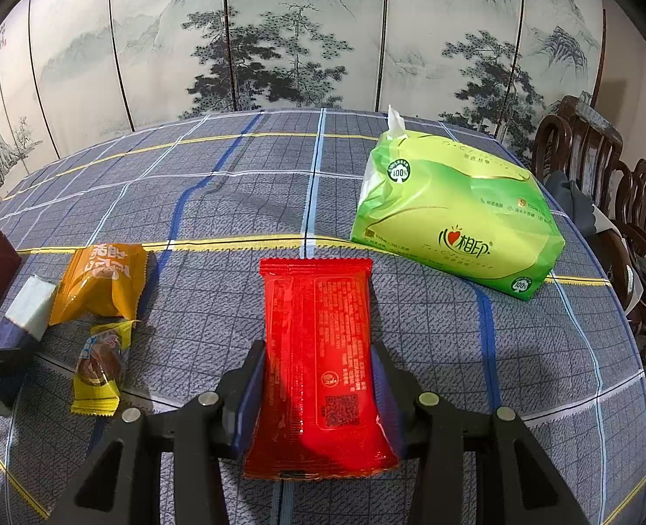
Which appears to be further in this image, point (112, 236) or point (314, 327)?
point (112, 236)

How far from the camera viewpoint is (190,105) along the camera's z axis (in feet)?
2.49

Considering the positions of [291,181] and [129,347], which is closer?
[129,347]

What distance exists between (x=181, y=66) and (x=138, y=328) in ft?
3.13

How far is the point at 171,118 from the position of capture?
79.5cm

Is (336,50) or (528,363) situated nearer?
(528,363)

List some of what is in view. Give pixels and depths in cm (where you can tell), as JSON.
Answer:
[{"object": "painted folding screen", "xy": [278, 40]}, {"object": "red snack pack", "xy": [319, 337], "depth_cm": 11.1}, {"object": "green tissue pack", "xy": [457, 232], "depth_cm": 13.4}]

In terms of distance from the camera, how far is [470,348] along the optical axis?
0.12 metres

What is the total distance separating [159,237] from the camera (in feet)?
0.59

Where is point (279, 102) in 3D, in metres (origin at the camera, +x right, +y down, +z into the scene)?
(-0.142, -0.545, 0.791)

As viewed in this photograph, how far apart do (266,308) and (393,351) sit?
6.5cm

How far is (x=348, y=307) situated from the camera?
12.3 cm

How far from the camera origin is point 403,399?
0.07 metres

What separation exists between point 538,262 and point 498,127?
1.03 m

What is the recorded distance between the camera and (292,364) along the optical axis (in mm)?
102

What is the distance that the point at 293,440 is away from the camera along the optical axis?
83 mm

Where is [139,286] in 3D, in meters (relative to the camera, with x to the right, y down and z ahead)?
(-0.116, 0.014, 0.141)
